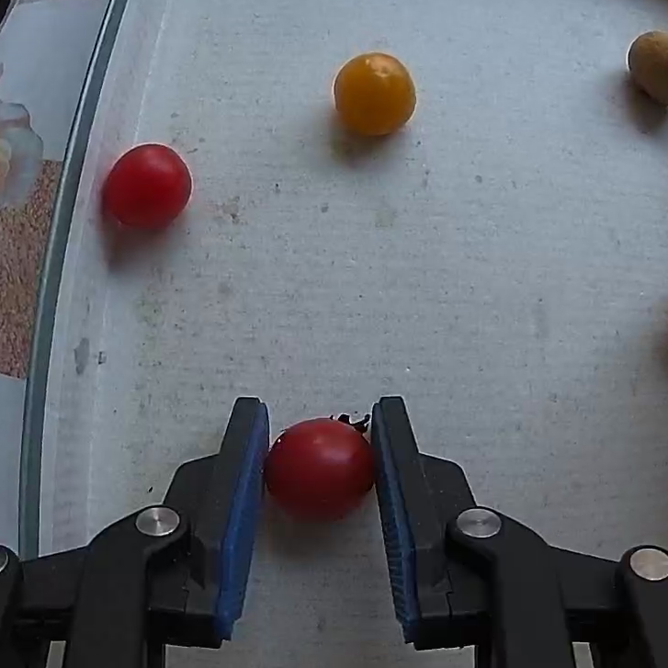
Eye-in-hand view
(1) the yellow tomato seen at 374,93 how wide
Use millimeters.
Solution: around 22 mm
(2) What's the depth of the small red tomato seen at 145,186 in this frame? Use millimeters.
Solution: around 129 mm
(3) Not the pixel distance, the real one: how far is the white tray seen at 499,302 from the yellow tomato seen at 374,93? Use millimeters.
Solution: around 61 mm
